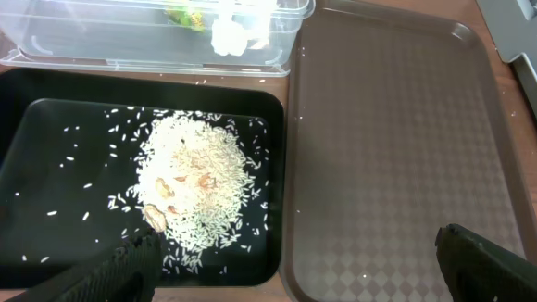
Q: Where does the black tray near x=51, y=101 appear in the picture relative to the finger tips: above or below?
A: above
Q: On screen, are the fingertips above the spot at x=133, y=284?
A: yes
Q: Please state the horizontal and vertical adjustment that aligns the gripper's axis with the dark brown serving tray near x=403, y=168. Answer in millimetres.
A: 126 right; 120 down
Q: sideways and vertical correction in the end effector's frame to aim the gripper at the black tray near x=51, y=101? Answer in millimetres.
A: 256 left; 32 down
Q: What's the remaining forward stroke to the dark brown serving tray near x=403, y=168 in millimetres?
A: 235
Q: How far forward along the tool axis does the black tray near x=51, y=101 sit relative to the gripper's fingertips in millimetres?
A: 222
